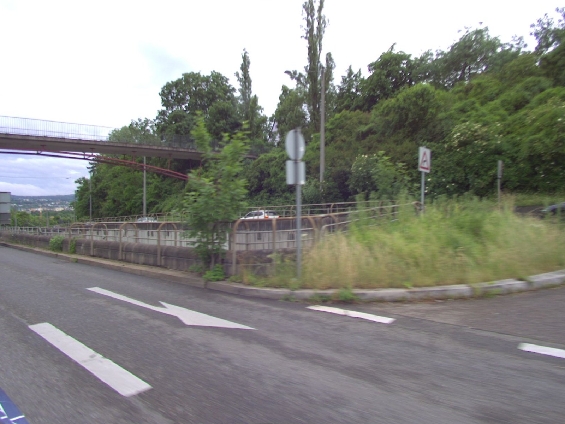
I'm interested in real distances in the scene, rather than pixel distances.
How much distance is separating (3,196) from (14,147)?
366 inches

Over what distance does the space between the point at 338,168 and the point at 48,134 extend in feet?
71.0

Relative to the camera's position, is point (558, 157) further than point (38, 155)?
No

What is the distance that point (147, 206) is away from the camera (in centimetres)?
5422

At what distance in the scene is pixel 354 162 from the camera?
25.6 metres

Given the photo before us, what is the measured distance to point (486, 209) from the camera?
907cm

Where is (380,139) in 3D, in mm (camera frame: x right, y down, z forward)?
(7778, -5678, 28527)

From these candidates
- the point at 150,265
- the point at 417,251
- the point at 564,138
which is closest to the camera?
the point at 417,251

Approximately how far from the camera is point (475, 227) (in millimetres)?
8604

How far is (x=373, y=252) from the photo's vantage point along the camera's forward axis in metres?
7.66

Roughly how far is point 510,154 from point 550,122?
243cm

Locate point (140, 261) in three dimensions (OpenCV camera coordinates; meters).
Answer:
(-4.29, 1.44, 10.42)

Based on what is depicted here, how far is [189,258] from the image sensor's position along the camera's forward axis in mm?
8791

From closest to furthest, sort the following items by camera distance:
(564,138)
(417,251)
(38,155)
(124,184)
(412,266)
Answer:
(412,266), (417,251), (564,138), (38,155), (124,184)

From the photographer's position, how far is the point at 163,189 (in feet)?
171

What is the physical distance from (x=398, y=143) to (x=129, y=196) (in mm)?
47213

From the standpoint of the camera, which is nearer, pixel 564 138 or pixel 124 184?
pixel 564 138

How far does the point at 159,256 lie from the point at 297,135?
17.4 feet

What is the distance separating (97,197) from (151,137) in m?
16.9

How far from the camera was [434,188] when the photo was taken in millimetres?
22146

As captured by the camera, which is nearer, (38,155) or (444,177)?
(444,177)

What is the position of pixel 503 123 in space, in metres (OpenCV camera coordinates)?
(13.83, -5.36, 22.67)

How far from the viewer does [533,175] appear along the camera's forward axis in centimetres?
1989
